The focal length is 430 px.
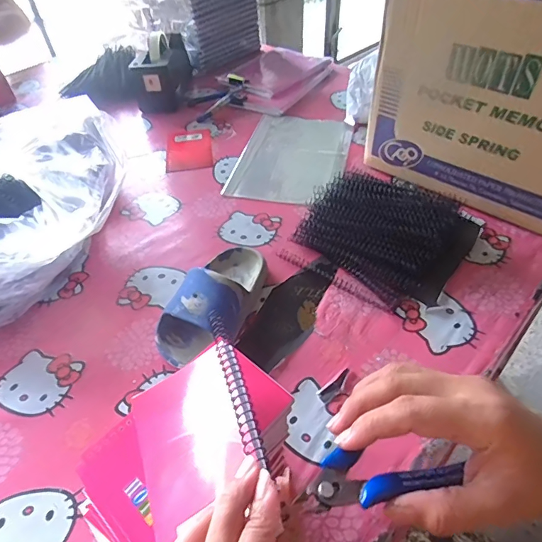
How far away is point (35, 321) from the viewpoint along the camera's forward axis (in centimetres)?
50.0

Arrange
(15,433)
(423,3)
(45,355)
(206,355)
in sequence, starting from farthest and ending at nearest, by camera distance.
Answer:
(423,3) → (45,355) → (15,433) → (206,355)

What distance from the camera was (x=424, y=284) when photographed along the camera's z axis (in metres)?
0.496

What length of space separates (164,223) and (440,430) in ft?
1.604

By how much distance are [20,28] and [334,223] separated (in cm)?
110.3

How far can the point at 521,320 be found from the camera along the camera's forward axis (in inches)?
18.53

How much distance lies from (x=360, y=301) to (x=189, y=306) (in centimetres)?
19.7

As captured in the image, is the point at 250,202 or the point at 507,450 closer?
the point at 507,450

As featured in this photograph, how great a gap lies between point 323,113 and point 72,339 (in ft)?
2.095

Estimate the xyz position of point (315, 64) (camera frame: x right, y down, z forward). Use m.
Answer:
(0.101, -0.471, 0.979)

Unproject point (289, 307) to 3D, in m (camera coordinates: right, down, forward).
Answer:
(0.021, 0.043, 0.504)

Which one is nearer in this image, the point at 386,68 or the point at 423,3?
the point at 423,3

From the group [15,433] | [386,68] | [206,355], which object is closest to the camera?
[206,355]

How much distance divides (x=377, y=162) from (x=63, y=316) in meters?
0.501

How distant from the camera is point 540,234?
55.6 centimetres

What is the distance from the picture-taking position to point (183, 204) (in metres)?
0.648

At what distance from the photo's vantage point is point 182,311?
0.444 meters

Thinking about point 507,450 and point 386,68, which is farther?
point 386,68

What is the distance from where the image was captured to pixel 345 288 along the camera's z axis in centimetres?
51.4

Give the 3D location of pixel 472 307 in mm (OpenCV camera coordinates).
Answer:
(226, 41, 485)

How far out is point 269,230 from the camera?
59.8 cm

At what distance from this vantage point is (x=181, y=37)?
3.145 feet

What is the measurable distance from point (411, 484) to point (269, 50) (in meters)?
1.095
